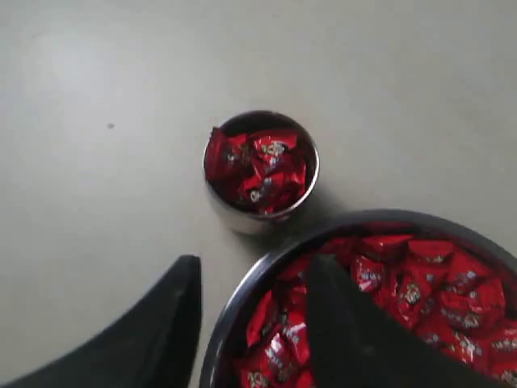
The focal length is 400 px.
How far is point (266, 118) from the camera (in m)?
0.234
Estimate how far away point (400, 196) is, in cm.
30.0
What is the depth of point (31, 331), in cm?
27.3
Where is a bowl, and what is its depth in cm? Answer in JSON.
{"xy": [227, 345], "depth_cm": 24.1}
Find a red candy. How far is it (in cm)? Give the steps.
Pixel: (367, 272)
Edge pixels: (351, 269), (382, 281)
Size in the image = sqrt((382 - 351)^2 + (281 - 269)^2) = 33 px
True size: about 2.2 cm
Distance = focal length * true size / size in the image = 400 * 2.2 / 33 = 26.7 cm
